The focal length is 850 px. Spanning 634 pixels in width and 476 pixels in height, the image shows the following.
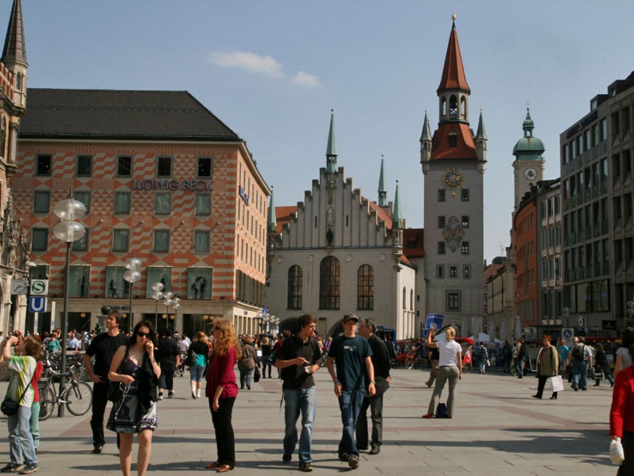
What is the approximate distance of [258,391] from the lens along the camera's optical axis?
78.6 feet

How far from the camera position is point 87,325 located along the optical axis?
2078 inches

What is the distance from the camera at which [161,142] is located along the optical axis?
175 feet

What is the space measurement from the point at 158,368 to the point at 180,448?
2.92 m

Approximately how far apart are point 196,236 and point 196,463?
1724 inches

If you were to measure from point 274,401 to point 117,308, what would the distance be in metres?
34.1

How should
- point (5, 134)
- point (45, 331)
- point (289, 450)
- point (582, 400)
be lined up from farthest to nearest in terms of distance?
point (45, 331)
point (5, 134)
point (582, 400)
point (289, 450)

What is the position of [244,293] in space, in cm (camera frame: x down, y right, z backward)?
(377, -491, -5811)

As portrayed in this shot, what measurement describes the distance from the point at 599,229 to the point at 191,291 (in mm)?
25149

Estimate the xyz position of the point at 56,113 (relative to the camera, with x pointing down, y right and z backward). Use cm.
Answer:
(-804, -1684, -5518)

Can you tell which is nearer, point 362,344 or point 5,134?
point 362,344

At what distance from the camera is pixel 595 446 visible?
11949 mm

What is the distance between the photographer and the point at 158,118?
54.8 meters

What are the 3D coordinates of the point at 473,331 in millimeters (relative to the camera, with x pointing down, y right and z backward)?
(7003, 11765, -63933)

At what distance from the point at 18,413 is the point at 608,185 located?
45221 millimetres

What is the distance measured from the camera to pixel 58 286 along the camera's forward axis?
5364cm

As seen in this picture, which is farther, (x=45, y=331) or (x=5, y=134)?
(x=45, y=331)

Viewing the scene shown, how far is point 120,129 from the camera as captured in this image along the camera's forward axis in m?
54.2

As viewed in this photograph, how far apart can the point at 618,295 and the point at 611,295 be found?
0.79 m

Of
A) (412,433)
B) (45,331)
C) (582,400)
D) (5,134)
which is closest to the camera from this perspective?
(412,433)

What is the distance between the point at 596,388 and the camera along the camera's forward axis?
28.1 metres

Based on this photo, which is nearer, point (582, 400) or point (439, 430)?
point (439, 430)

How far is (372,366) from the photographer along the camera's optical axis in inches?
415
